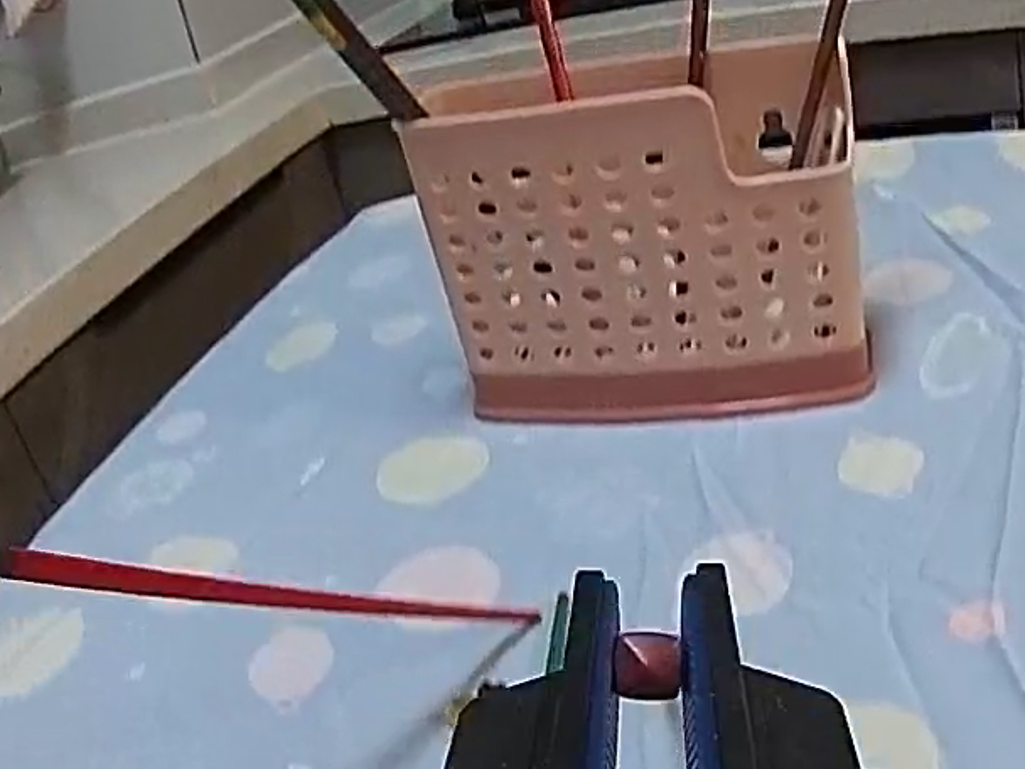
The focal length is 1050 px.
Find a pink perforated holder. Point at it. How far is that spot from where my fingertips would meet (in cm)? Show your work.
Where the fingertips would meet: pixel (662, 637), depth ≈ 12.9 cm
Pink perforated holder: pixel (624, 253), depth ≈ 42.4 cm
Forward = object depth - fingertip depth = 42.4 - 12.9 = 29.5 cm
Right of the fingertips ≈ -1.3 cm
Down from the fingertips ≈ -7.5 cm
Straight-line distance = √(forward² + right² + down²) = √(29.5² + (-1.3)² + (-7.5)²) = 30.5 cm
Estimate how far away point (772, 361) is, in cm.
44.1
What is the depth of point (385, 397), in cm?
51.5
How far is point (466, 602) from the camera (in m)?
0.37
